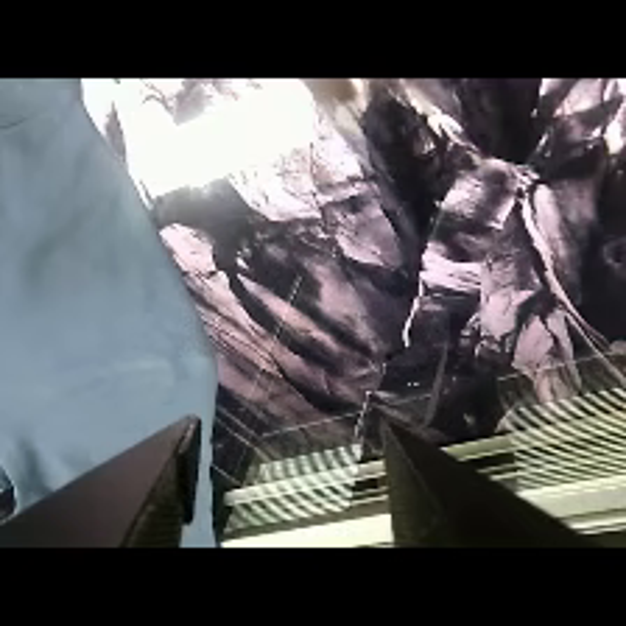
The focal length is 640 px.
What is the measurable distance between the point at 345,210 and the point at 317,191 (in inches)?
0.67

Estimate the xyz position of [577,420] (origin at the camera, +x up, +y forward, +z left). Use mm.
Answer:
(-41, 363, -172)

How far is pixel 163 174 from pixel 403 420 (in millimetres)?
200

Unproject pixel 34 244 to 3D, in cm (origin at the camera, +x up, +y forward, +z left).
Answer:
(6.1, 37.7, 14.0)

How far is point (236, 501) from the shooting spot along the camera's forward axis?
1.546 ft

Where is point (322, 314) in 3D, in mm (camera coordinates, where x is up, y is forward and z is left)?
(19, 361, -28)

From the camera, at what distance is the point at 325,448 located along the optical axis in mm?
420

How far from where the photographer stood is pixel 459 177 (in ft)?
0.99

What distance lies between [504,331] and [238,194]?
0.517 feet

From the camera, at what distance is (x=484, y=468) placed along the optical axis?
1.297 ft

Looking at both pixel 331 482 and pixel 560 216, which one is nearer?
pixel 560 216

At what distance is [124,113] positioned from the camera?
31.9cm

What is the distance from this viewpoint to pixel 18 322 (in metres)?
0.42

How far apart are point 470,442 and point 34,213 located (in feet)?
0.95

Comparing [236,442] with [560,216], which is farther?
[236,442]

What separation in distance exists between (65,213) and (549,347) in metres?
0.27

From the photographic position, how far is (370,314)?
1.160ft

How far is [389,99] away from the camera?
0.29 m

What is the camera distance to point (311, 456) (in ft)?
1.40

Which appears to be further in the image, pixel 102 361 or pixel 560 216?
pixel 102 361

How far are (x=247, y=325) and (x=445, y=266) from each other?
0.388ft
